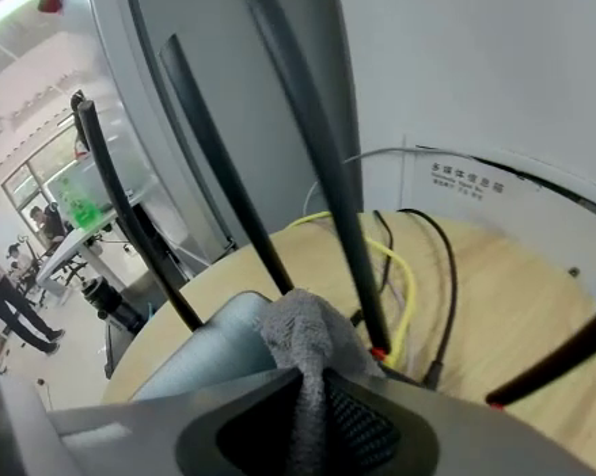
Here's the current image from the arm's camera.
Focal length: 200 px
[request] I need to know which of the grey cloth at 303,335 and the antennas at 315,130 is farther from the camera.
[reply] grey cloth
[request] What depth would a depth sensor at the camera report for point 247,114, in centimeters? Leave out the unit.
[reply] 34.0
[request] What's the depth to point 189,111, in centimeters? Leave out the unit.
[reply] 9.9
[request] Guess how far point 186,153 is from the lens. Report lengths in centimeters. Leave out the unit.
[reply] 28.3
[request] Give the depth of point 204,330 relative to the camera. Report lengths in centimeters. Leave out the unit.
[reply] 14.8
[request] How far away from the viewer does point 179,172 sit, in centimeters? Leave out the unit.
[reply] 27.8
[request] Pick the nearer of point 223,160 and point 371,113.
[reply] point 223,160
